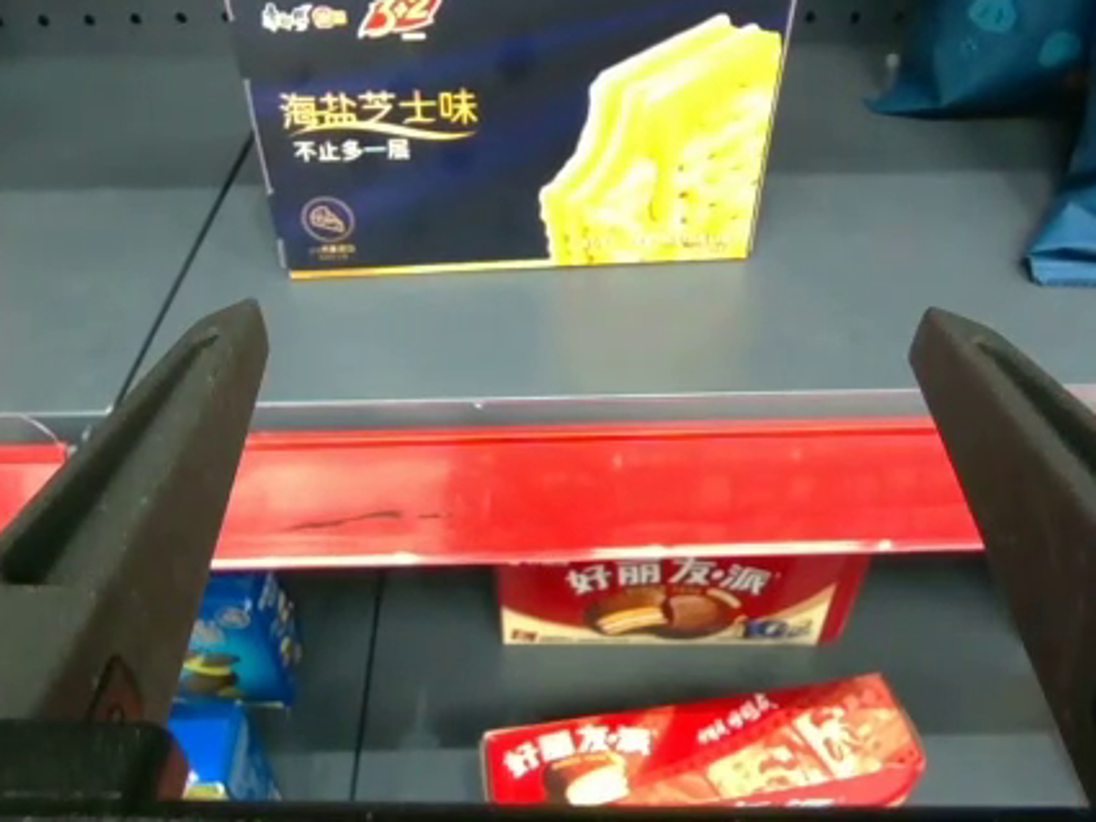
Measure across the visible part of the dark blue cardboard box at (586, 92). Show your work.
True size ≈ 17.6 cm
Opposite edges: (248, 104), (779, 86)
Size in pixels = √((779 − 248)² + (104 − 86)²) = 531 px
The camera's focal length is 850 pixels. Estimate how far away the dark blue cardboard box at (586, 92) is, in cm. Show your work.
Depth = focal length × true size ÷ size in pixels = 850 × 17.6 ÷ 531 = 28.2 cm
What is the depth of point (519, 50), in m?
0.27
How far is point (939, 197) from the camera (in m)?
0.34
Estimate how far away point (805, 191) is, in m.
0.35
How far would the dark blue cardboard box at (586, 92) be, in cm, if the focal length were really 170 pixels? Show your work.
Depth = focal length × true size ÷ size in pixels = 170 × 17.6 ÷ 531 = 5.6 cm
